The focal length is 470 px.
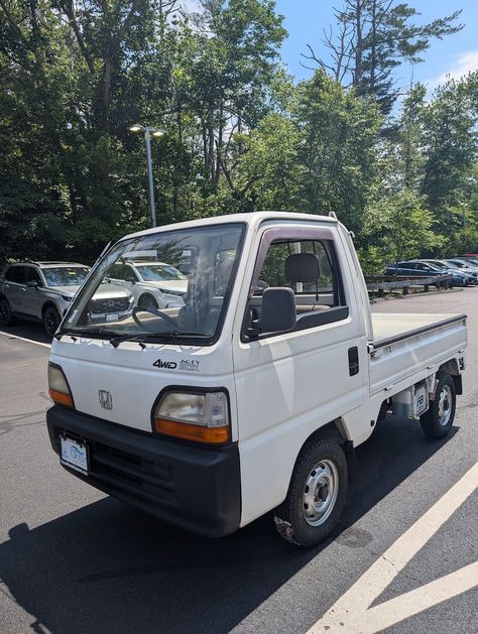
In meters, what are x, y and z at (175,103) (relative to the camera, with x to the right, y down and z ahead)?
(-3.11, -10.57, 23.19)

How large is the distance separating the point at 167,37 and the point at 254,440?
79.2 feet

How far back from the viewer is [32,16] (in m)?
19.5

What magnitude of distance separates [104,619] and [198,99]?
2442cm

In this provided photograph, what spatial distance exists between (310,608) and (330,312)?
1661 millimetres

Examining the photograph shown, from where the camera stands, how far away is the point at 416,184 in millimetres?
41375

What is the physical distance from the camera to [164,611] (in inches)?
94.3

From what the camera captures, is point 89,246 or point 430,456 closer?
point 430,456

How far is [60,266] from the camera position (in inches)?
472

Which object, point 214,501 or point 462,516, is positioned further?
point 462,516

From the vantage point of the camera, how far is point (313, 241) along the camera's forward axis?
10.7 feet

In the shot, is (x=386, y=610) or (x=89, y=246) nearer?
(x=386, y=610)

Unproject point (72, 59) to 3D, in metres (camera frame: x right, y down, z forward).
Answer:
(-8.01, -12.35, 22.53)

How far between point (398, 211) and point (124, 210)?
14.0 m

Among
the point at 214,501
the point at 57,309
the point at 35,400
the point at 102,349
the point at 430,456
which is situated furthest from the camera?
the point at 57,309

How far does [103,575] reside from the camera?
8.87 feet

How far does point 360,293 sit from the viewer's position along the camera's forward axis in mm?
3352

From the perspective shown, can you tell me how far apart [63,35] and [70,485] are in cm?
2461

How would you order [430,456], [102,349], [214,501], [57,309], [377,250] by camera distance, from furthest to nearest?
[377,250] > [57,309] > [430,456] > [102,349] > [214,501]

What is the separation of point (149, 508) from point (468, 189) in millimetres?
54467

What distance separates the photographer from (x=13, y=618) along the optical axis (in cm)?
238

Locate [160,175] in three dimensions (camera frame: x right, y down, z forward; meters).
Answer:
(-3.70, -6.69, 22.23)

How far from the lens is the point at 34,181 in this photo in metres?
20.3
